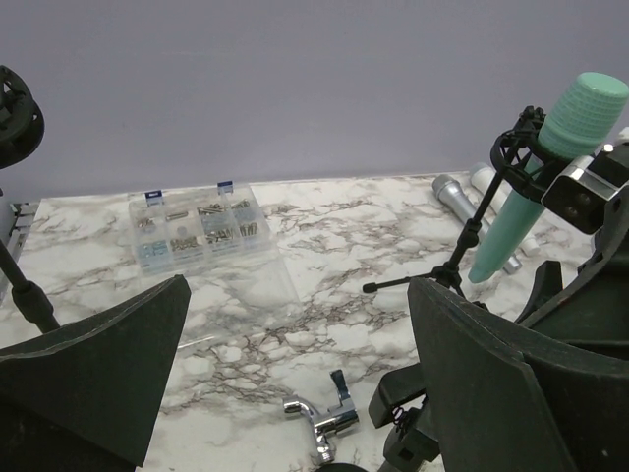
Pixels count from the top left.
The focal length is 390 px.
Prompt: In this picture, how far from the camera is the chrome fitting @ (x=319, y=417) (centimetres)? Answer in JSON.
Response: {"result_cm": 43.1}

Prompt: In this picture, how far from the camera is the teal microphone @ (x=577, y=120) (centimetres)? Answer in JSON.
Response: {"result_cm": 27.9}

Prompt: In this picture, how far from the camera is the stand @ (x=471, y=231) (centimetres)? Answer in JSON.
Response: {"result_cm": 48.1}

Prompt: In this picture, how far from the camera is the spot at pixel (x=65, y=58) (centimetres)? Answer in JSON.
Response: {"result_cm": 52.2}

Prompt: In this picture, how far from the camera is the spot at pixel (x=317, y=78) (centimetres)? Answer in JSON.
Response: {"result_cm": 63.0}

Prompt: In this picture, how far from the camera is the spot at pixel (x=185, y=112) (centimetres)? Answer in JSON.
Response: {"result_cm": 61.9}

